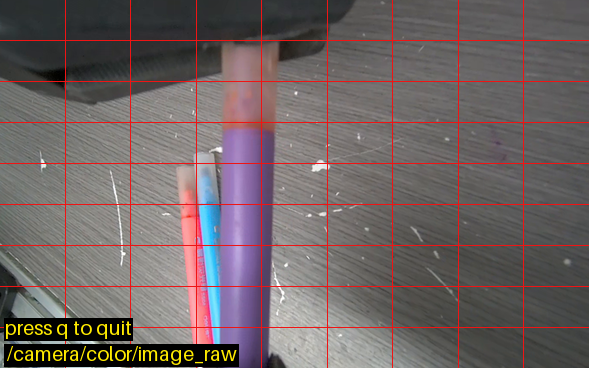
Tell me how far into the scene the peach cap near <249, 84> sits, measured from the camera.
The peach cap near <249, 84> sits about 8 centimetres away.
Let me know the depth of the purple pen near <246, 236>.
Around 8 centimetres.
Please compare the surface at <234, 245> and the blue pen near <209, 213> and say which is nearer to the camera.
Going with the surface at <234, 245>.
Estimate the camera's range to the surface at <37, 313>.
That's 24 centimetres.
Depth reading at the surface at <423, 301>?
The depth is 17 centimetres.
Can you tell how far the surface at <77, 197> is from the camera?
The camera is 24 centimetres from the surface at <77, 197>.
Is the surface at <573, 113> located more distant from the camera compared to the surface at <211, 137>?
no
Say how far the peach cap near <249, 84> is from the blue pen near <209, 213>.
It comes to 13 centimetres.
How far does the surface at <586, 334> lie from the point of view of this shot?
It's about 15 centimetres away.
